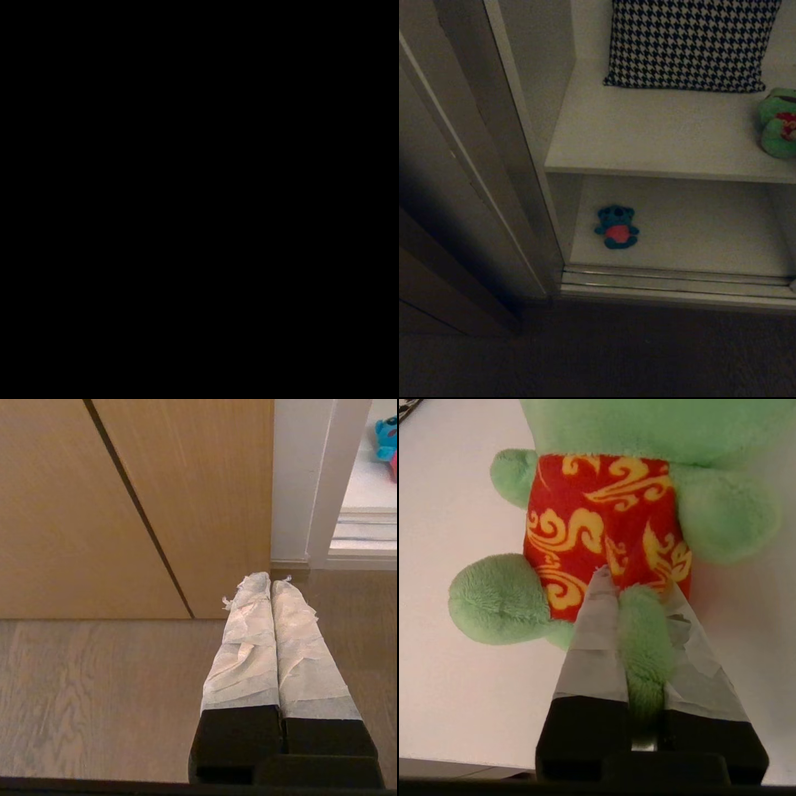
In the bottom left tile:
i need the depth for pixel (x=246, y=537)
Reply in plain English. Looking through the camera, pixel (x=246, y=537) is about 485 mm away.
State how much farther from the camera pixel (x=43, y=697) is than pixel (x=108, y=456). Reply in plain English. The depth offset of pixel (x=43, y=697) relative to pixel (x=108, y=456) is 402 mm.
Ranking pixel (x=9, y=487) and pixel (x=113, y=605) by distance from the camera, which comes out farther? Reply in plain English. Comparing pixel (x=113, y=605) and pixel (x=9, y=487), the more distant object is pixel (x=113, y=605).
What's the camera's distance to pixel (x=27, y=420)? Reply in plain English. Pixel (x=27, y=420) appears at a camera distance of 341 mm.
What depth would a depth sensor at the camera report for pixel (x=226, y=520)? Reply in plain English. Pixel (x=226, y=520) is at a depth of 452 mm.
